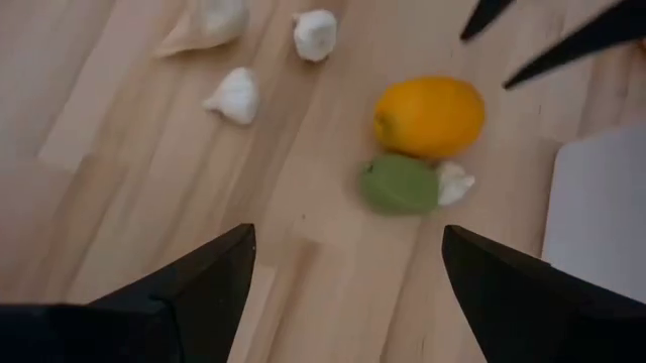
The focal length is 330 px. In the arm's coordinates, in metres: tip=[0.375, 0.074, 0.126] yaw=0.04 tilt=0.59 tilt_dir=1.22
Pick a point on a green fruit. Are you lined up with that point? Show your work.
Green fruit: pixel (398, 180)
Spot straight below the gripper: (296, 244)
Offset right in the image: about 0.059 m
Offset up in the image: about 0.041 m
Image right, in the arm's axes = (cos(yaw), sin(yaw)) = (cos(0.04), sin(0.04)) = (0.999, 0.040)
Image up, in the arm's axes = (-sin(yaw), cos(yaw)) = (-0.040, 0.999)
Move = offset right * image right + offset up * image up = 0.059 * (0.999, 0.040) + 0.041 * (-0.040, 0.999) = (0.057, 0.043) m
New position = tip + move = (0.375, 0.074) + (0.057, 0.043) = (0.432, 0.117) m
Length of the move = sqrt(0.057^2 + 0.043^2) = 0.071 m
Lined up (within 0.02 m)? 0.071 >= 0.02, so no
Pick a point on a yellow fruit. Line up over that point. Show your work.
Yellow fruit: pixel (429, 112)
Spot straight below the gripper: (296, 244)
Offset right in the image: about 0.076 m
Offset up in the image: about 0.084 m
Image right, in the arm's axes = (cos(yaw), sin(yaw)) = (cos(0.04), sin(0.04)) = (0.999, 0.040)
Image up, in the arm's axes = (-sin(yaw), cos(yaw)) = (-0.040, 0.999)
Move = offset right * image right + offset up * image up = 0.076 * (0.999, 0.040) + 0.084 * (-0.040, 0.999) = (0.073, 0.087) m
New position = tip + move = (0.375, 0.074) + (0.073, 0.087) = (0.448, 0.161) m
Length of the move = sqrt(0.073^2 + 0.087^2) = 0.114 m
Lined up before the move (within 0.02 m)? 0.114 >= 0.02, so no
